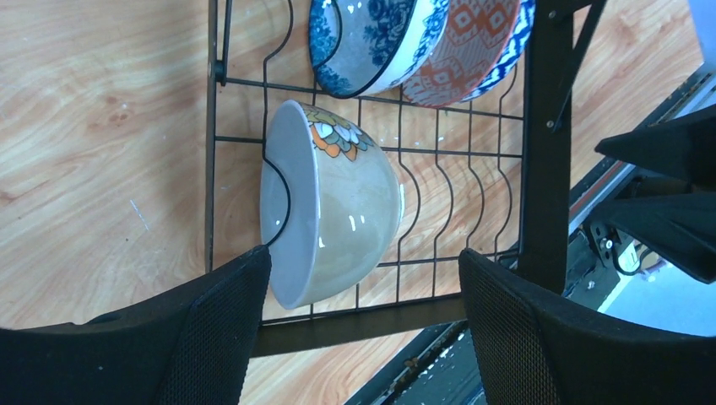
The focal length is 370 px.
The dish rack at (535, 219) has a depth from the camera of 33.8 centimetres.
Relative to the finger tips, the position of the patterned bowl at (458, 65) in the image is higher.
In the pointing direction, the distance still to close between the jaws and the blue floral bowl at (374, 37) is 18.1 centimetres.
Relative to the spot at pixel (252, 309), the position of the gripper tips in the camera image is higher.
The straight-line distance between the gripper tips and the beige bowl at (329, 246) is 2.0 centimetres.
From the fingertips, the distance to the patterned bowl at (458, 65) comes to 16.9 centimetres.
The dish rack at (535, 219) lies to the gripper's right.
